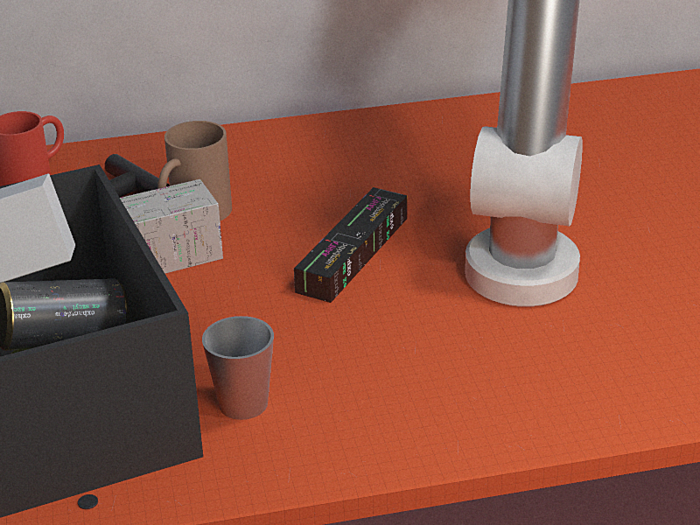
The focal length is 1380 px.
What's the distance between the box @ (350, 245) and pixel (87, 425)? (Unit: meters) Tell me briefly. About 0.43 meters apart.
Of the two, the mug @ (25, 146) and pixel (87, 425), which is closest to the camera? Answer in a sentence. Pixel (87, 425) is nearer.
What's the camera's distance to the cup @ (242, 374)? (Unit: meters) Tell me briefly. Approximately 1.33 meters.
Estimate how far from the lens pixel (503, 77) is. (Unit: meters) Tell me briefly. 1.46 meters from the camera.
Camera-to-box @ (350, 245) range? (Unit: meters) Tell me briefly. Roughly 1.57 meters from the viewpoint.
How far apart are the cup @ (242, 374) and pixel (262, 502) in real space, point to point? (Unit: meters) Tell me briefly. Roughly 0.13 meters in a straight line.
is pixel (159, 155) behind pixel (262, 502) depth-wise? Yes.
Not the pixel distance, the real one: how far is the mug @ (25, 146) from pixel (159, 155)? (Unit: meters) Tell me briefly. 0.19 meters
